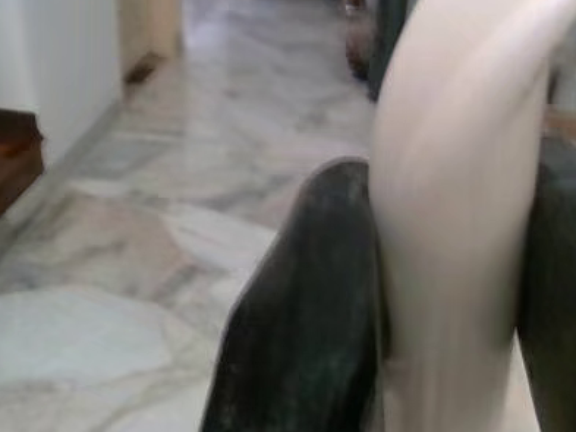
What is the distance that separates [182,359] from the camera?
108.5 cm

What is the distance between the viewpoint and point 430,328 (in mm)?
78

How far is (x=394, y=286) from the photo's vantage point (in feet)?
0.25

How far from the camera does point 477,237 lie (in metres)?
0.07

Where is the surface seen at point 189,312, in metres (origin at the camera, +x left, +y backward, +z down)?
(0.186, -1.194, 0.184)

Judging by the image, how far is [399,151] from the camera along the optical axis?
0.227 feet

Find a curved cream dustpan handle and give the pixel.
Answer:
(493, 73)

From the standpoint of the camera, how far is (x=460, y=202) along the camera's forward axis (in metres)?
0.07

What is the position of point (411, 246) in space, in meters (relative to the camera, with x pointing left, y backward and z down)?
(-0.015, -0.072, 0.004)

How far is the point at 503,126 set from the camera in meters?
0.06

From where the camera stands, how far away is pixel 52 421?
973 millimetres

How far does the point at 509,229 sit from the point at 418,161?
14mm
